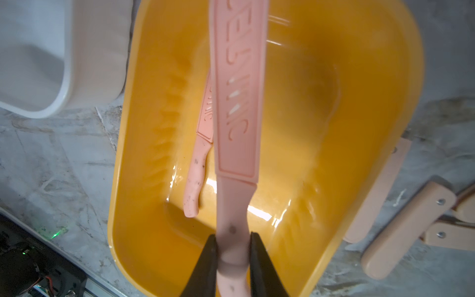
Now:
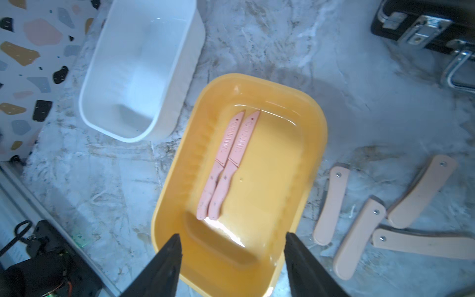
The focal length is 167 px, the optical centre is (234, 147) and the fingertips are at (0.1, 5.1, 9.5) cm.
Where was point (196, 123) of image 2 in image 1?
[147, 75]
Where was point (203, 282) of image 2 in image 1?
out of view
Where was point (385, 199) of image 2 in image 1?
[456, 180]
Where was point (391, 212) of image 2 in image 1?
[464, 202]
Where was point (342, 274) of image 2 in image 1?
[373, 274]
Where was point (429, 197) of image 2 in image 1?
out of view
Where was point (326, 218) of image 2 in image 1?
[366, 210]
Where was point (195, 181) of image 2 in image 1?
[172, 164]
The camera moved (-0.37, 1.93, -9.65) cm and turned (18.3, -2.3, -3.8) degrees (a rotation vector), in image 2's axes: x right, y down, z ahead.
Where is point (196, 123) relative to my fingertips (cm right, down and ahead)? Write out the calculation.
Same point in image 1: (147, 75)
Lens distortion: small
With the camera's turn undone = (147, 75) rotated by (-18.3, 2.3, 3.8) degrees = (165, 128)
Parallax in x = 165 - 196 = -31 px
Pixels from centre = 165 - 234 = -69 px
Depth = (focal length · move right - pixels from centre · move ahead) / parallax = (167 · (-0.37) - (-69) · (-9.65)) / (-31) = (-61.79 - 665.85) / (-31) = -727.64 / (-31) = 23.5 cm
Right of the camera ≈ -5.4 cm
Down from the camera ≈ -3.2 cm
From the fingertips = (right, down, depth) - fingertips = (-5.4, -3.2, 23.5) - (0.1, 5.1, 9.5) = (-5.5, -8.3, 14.0) cm
Would the fingertips close on that exact spot? no
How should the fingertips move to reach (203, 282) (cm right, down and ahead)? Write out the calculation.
Same point in image 1: out of view, so can't triangulate
Depth ≈ 19.3 cm
Right of the camera ≈ -3.6 cm
Down from the camera ≈ 14.5 cm
From the fingertips = (right, down, depth) - fingertips = (-3.6, 14.5, 19.3) - (0.1, 5.1, 9.5) = (-3.7, 9.4, 9.8) cm
Would the fingertips close on that exact spot? no
